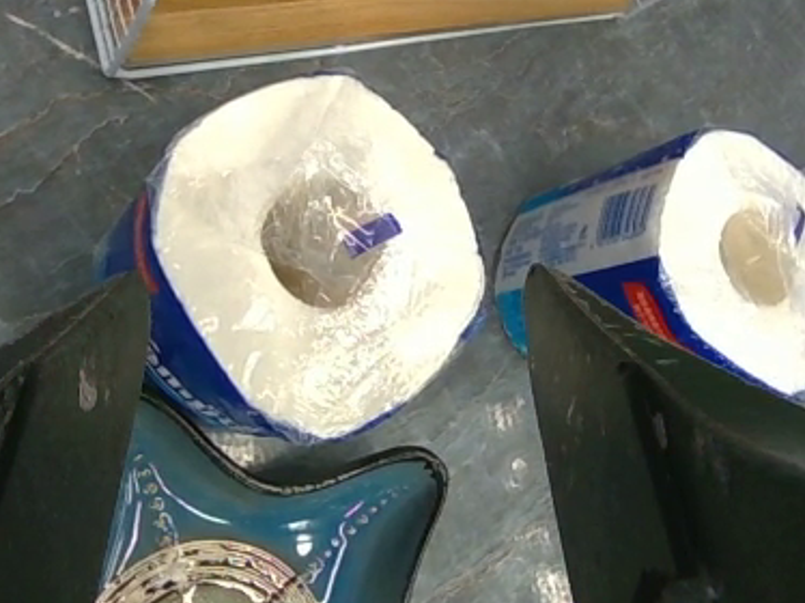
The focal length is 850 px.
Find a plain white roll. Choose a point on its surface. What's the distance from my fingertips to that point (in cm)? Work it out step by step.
Where the fingertips would meet: pixel (334, 287), depth ≈ 14.9 cm
Plain white roll: pixel (328, 334), depth ≈ 24.5 cm
Forward = object depth - fingertip depth = 24.5 - 14.9 = 9.6 cm
Right of the fingertips ≈ -0.3 cm
Down from the fingertips ≈ 2.6 cm
Distance = √(forward² + right² + down²) = √(9.6² + (-0.3)² + 2.6²) = 10.0 cm
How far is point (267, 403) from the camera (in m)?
0.232
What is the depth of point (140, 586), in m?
0.304
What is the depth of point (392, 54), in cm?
41.7
